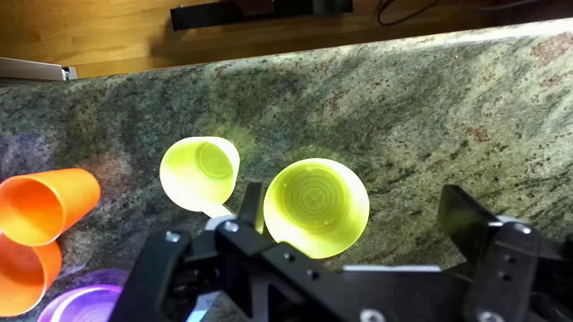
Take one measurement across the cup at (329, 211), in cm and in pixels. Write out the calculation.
Actual size ~ 11.8 cm
Edges: (270, 184), (364, 228)
Apparent size = sqrt((364 - 270)**2 + (228 - 184)**2) = 104 px
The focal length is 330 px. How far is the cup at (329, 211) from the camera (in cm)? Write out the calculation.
Distance = focal length * actual size / apparent size = 330 * 11.8 / 104 = 37.4 cm
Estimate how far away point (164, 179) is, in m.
0.33
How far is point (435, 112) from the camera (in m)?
0.39
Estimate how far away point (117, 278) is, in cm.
44.8
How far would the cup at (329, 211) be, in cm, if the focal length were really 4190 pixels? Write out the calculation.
Distance = focal length * actual size / apparent size = 4190 * 11.8 / 104 = 475.4 cm
